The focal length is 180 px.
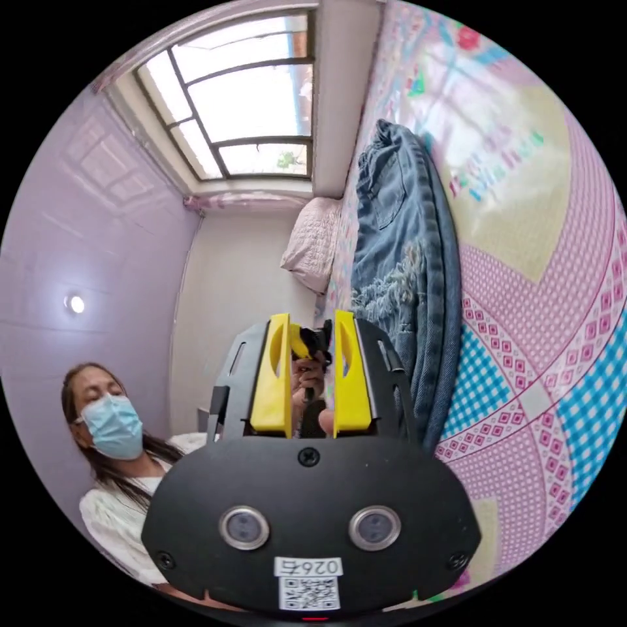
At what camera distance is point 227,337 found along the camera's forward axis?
235.0 centimetres

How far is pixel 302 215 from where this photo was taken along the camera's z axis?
191.9 cm

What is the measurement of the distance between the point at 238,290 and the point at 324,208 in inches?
59.48

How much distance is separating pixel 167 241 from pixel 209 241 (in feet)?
2.15

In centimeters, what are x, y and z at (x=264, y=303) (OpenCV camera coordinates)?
(-65.7, -19.9, 237.9)

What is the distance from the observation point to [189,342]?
2334mm

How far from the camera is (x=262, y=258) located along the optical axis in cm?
239.3

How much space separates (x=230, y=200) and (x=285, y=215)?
2.578 feet

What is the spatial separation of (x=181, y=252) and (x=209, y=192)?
969mm

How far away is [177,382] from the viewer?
231.6cm

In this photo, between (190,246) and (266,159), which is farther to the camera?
(190,246)

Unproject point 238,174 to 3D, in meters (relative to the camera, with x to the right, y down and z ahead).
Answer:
(-0.968, -1.839, 1.815)

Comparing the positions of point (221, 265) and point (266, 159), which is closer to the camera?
point (266, 159)

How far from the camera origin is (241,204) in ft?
6.60

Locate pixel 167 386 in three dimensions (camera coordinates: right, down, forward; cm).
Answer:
(-235.9, 108.6, 228.5)

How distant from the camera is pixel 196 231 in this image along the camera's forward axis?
2.39 metres

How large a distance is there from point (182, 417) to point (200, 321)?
5.462 feet

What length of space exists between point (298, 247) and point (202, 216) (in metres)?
1.94

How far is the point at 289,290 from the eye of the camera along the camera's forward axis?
2.38 m

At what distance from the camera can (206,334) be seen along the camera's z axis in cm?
234.4
